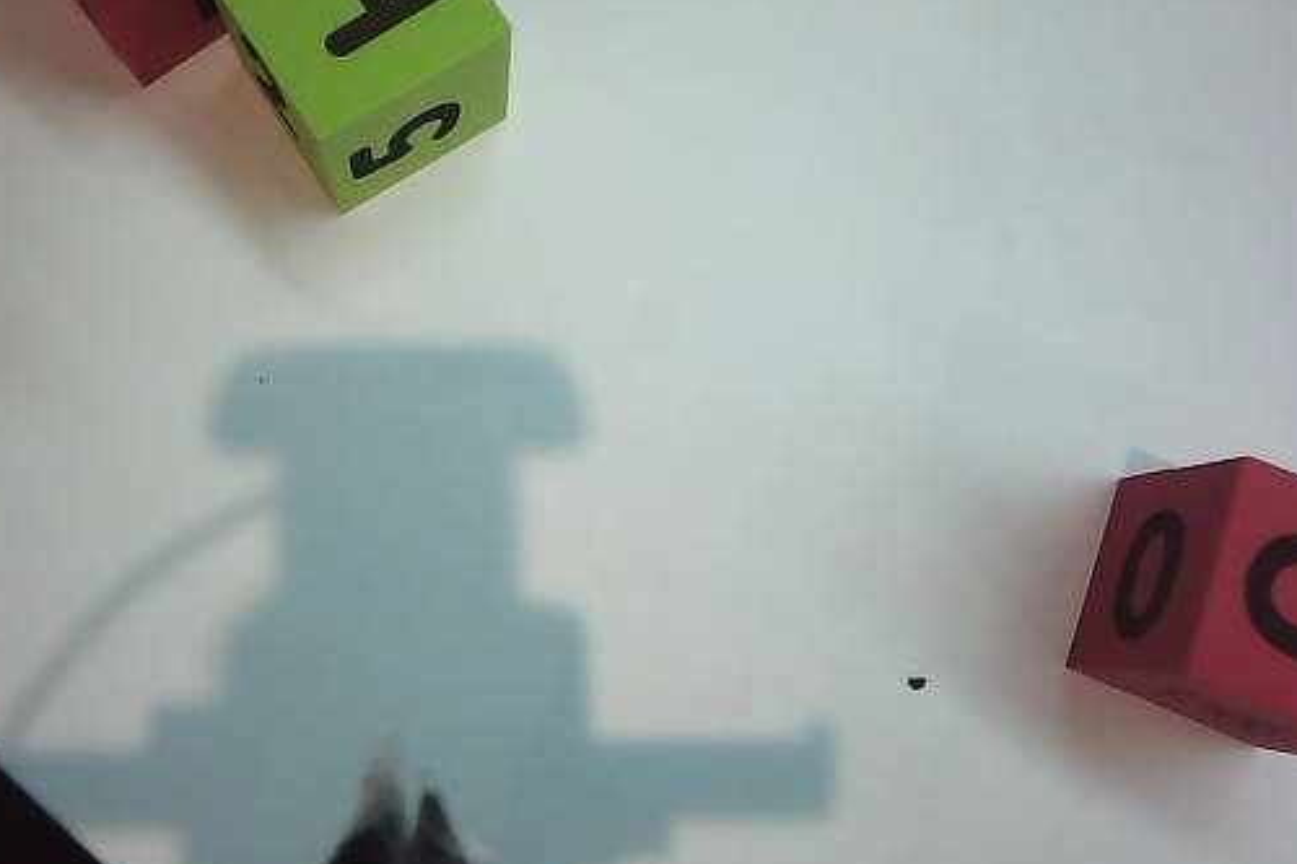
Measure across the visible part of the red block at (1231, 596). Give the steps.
Actual size ≈ 6.1 cm
Opposite edges: (1196, 719), (1269, 464)
Apparent size = √((1269 − 1196)² + (719 − 464)²) = 265 px
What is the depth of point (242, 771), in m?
0.276
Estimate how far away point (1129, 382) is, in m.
0.306
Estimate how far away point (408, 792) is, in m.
0.277
